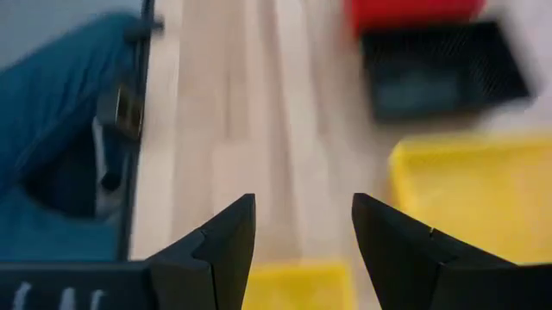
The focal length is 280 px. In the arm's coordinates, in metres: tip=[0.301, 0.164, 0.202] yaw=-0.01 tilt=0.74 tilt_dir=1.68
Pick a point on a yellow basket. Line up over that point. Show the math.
Yellow basket: at (472, 181)
Going straight down, the gripper lands at: (308, 244)
Error right in the picture ~ 0.184 m
Error up in the picture ~ 0.065 m
Picture right, in the arm's axes = (cos(yaw), sin(yaw)) = (cos(-0.01), sin(-0.01)) = (1.000, -0.010)
Picture up, in the arm's axes = (-sin(yaw), cos(yaw)) = (0.010, 1.000)
Move = error right * picture right + error up * picture up = 0.184 * (1.000, -0.010) + 0.065 * (0.010, 1.000) = (0.185, 0.063) m
Target = tip + move = (0.301, 0.164) + (0.185, 0.063) = (0.486, 0.227) m
Length of the move = sqrt(0.185**2 + 0.063**2) = 0.195 m
Lined up before moving (within 0.02 m)? 0.195 >= 0.02, so no
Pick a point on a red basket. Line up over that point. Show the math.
Red basket: at (374, 13)
Going straight down, the gripper lands at: (308, 244)
Error right in the picture ~ 0.088 m
Error up in the picture ~ 0.252 m
Picture right, in the arm's axes = (cos(yaw), sin(yaw)) = (cos(-0.01), sin(-0.01)) = (1.000, -0.010)
Picture up, in the arm's axes = (-sin(yaw), cos(yaw)) = (0.010, 1.000)
Move = error right * picture right + error up * picture up = 0.088 * (1.000, -0.010) + 0.252 * (0.010, 1.000) = (0.091, 0.251) m
Target = tip + move = (0.301, 0.164) + (0.091, 0.251) = (0.392, 0.415) m
Length of the move = sqrt(0.091**2 + 0.251**2) = 0.267 m
Lined up before moving (within 0.02 m)? 0.267 >= 0.02, so no
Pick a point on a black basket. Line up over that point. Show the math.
Black basket: at (442, 68)
Going straight down, the gripper lands at: (308, 244)
Error right in the picture ~ 0.173 m
Error up in the picture ~ 0.204 m
Picture right, in the arm's axes = (cos(yaw), sin(yaw)) = (cos(-0.01), sin(-0.01)) = (1.000, -0.010)
Picture up, in the arm's axes = (-sin(yaw), cos(yaw)) = (0.010, 1.000)
Move = error right * picture right + error up * picture up = 0.173 * (1.000, -0.010) + 0.204 * (0.010, 1.000) = (0.175, 0.202) m
Target = tip + move = (0.301, 0.164) + (0.175, 0.202) = (0.476, 0.366) m
Length of the move = sqrt(0.175**2 + 0.202**2) = 0.267 m
Lined up before moving (within 0.02 m)? 0.267 >= 0.02, so no
